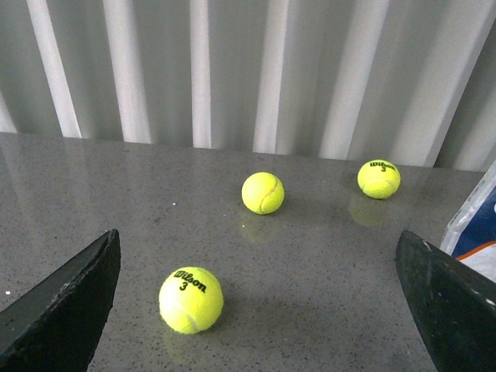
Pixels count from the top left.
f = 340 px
Work out how far left or right the can at pixel (476,227) is from the claw. Measure in centimetres.
right 24.2 cm
Would the hand remain short of the can at pixel (476,227) following a 32 cm forward move along its axis? Return a boolean.
false
